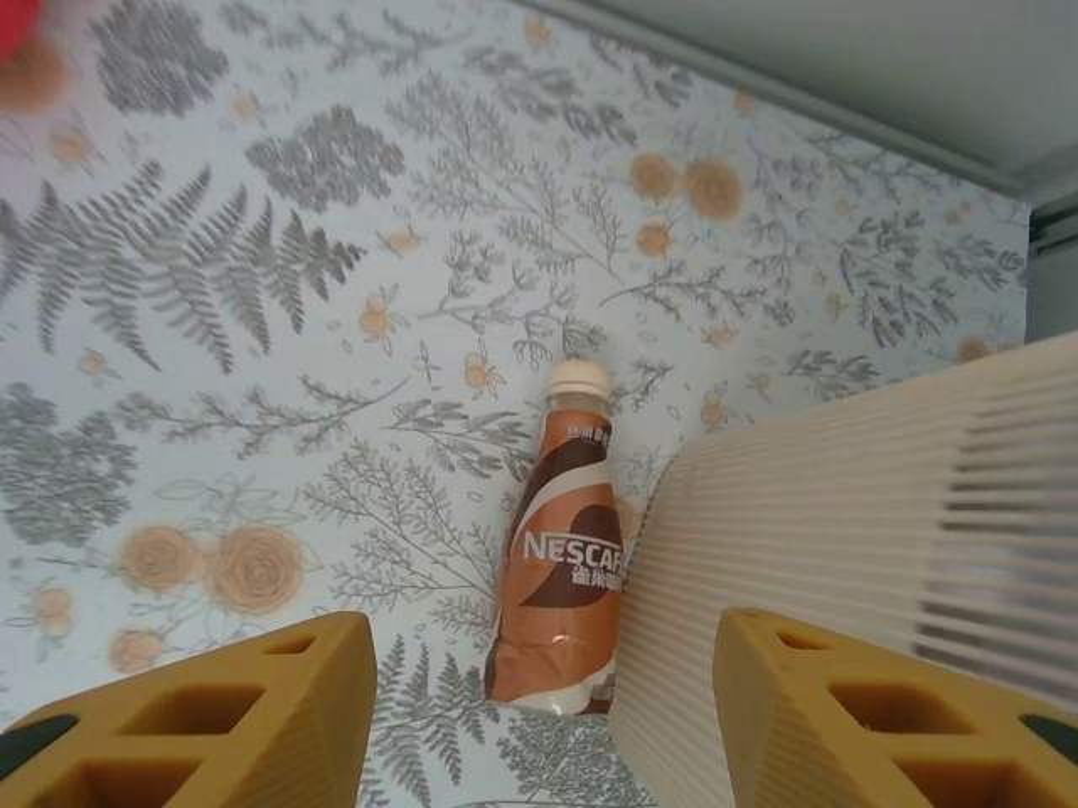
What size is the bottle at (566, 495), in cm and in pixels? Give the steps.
Real size ≈ 16.0 cm
Opposite edges: (546, 709), (579, 361)
Size in the image = √((579 − 546)² + (709 − 361)²) = 350 px
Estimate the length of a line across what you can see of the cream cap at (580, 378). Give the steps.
Real size ≈ 3.0 cm
Opposite edges: (551, 375), (609, 382)
Size in the image = √((609 − 551)² + (382 − 375)²) = 58 px
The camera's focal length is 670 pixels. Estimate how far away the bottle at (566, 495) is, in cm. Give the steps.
Distance = focal length × real size ÷ size in the image = 670 × 16.0 ÷ 350 = 30.6 cm
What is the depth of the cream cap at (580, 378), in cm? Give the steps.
Distance = focal length × real size ÷ size in the image = 670 × 3.0 ÷ 58 = 34.7 cm
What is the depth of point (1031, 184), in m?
0.523
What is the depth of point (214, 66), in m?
0.324
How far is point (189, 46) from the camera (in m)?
0.321
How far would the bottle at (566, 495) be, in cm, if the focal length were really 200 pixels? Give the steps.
Distance = focal length × real size ÷ size in the image = 200 × 16.0 ÷ 350 = 9.1 cm
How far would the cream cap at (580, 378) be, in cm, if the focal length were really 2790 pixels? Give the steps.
Distance = focal length × real size ÷ size in the image = 2790 × 3.0 ÷ 58 = 144.3 cm
